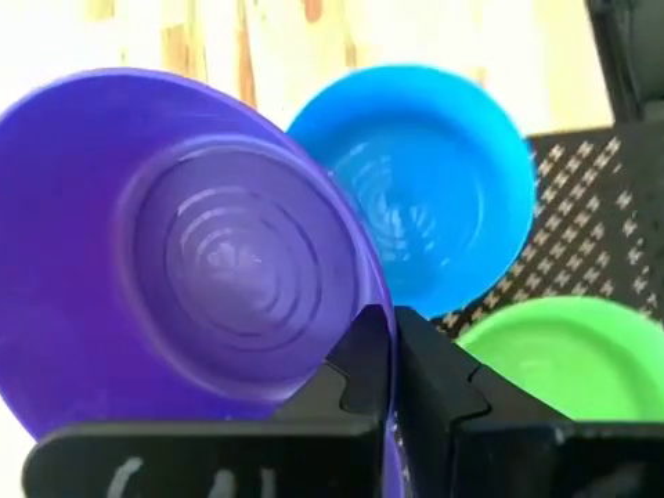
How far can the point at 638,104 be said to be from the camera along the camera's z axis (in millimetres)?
403

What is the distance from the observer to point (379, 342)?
83 mm

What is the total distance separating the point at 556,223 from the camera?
0.836 ft

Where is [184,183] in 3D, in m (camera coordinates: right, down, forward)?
(-0.044, -0.020, 0.137)

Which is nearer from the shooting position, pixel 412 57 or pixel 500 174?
pixel 500 174

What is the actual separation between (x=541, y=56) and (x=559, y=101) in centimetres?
4.9

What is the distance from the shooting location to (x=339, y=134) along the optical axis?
8.74 inches

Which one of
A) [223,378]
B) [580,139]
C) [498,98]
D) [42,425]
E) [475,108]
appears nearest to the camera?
[42,425]

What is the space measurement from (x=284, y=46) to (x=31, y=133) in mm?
370

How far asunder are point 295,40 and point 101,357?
1.264ft

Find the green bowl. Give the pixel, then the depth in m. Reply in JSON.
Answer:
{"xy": [585, 363], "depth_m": 0.208}

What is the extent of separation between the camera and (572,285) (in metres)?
0.248

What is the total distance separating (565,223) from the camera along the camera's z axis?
0.835 feet

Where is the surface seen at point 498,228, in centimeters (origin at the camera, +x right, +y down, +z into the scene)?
(7.7, -0.9, 20.5)

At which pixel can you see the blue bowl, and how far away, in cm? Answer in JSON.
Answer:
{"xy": [426, 181], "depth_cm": 22.6}

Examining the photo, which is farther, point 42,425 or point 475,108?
point 475,108

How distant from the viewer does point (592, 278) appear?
24.8 cm

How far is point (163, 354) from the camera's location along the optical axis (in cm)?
15.0

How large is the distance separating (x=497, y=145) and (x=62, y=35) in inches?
18.39
